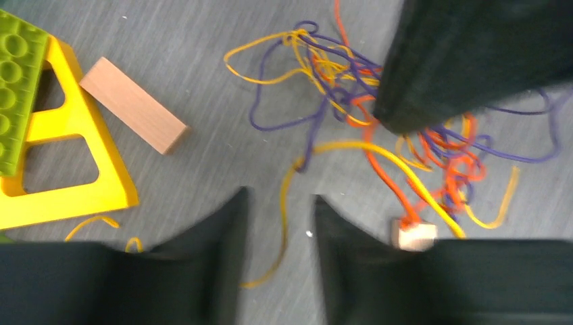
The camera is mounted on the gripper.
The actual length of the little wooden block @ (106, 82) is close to eight centimetres.
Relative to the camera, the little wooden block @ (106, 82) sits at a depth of nineteen centimetres.
